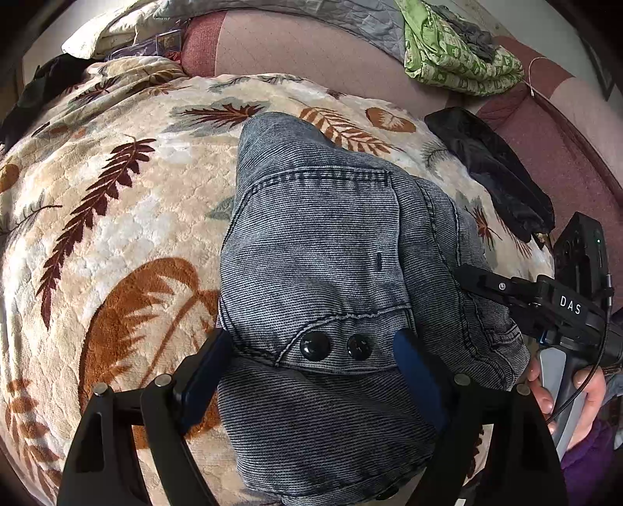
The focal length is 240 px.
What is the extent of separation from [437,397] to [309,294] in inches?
2.95

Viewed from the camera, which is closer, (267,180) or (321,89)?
(267,180)

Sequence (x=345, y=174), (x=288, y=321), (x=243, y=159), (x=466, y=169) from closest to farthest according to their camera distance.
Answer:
1. (x=288, y=321)
2. (x=345, y=174)
3. (x=243, y=159)
4. (x=466, y=169)

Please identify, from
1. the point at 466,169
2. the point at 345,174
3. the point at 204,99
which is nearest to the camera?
the point at 345,174

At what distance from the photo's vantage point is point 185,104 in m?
0.257

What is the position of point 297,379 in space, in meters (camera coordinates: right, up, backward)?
(-0.006, -0.049, -0.097)

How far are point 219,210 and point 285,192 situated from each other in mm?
81

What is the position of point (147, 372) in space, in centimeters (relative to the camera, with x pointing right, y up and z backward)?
(-9.4, -6.1, -10.5)

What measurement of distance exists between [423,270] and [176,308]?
0.153m

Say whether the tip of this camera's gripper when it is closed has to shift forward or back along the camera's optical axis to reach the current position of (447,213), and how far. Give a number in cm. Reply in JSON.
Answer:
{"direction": "forward", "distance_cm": 3.2}

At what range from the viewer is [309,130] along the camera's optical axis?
146 mm

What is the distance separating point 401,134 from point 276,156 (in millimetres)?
345

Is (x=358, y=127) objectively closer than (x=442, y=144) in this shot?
Yes

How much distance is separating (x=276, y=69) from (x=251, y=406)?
587mm

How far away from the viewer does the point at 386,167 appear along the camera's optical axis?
0.140 meters

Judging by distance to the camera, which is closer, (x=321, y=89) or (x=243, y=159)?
(x=243, y=159)

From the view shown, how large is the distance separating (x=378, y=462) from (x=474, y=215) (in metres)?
0.364

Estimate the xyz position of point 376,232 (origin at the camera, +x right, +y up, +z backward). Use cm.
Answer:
(3.7, 2.0, -13.0)

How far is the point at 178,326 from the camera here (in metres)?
0.126

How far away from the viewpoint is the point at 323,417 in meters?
0.083

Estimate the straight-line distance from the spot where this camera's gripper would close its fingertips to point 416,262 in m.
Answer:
0.074

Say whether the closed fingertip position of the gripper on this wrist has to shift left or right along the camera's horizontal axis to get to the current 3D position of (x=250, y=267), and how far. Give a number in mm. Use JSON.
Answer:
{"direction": "left", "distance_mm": 31}

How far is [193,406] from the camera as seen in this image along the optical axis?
0.065 meters

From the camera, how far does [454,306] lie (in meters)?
0.125

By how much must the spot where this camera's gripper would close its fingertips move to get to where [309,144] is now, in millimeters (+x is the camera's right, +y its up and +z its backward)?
(0, 110, -3)

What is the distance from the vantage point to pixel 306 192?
0.412 ft

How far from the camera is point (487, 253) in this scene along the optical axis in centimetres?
25.9
